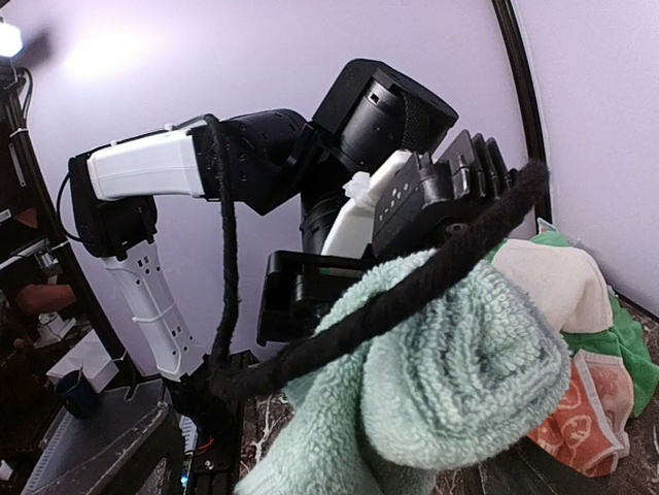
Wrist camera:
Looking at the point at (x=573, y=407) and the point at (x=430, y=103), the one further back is the point at (x=573, y=407).
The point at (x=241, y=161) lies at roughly 21.5 centimetres from the camera.
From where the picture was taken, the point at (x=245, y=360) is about 70.3 centimetres away.
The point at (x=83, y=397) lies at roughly 60.9 centimetres from the camera.
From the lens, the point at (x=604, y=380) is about 31.6 centimetres away.
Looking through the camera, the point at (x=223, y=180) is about 22.1 centimetres away.
